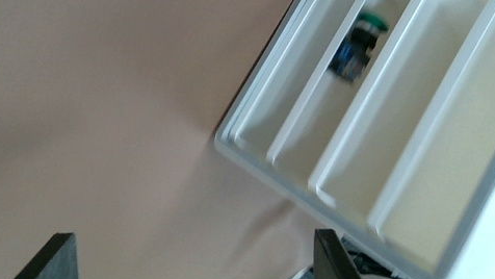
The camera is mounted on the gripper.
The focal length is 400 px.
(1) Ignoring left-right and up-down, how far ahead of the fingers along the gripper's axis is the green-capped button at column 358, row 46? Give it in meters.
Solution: The green-capped button at column 358, row 46 is 0.290m ahead.
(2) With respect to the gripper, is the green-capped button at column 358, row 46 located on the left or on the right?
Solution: I'm going with right.
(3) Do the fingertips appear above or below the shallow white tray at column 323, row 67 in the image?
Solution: In the image, the fingertips are below the shallow white tray at column 323, row 67.
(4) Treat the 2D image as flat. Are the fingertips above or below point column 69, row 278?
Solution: In the 2D image, the fingertips are above point column 69, row 278.
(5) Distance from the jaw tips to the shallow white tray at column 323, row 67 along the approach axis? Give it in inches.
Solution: About 11.7in along the axis.
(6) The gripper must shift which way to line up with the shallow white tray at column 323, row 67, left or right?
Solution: It's right for the shallow white tray at column 323, row 67.
